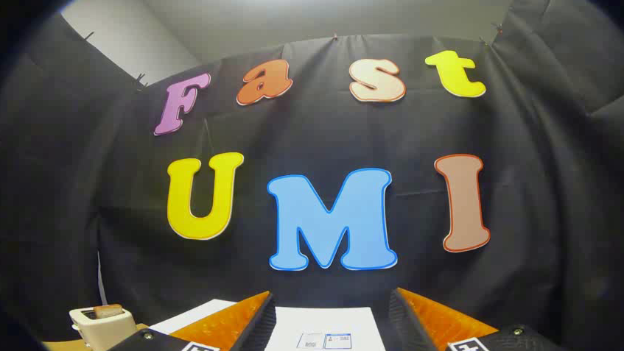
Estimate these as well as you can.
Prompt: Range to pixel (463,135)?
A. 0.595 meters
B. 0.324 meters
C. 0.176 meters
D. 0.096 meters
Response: A

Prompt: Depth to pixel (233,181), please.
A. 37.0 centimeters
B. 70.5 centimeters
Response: B

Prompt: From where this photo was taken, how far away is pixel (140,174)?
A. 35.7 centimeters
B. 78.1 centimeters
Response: B

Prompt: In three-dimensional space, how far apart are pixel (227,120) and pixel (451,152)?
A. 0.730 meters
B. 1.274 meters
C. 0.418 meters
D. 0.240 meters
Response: A

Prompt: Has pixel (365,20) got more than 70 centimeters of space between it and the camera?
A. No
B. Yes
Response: B

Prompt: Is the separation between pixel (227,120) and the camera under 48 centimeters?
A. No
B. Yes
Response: A

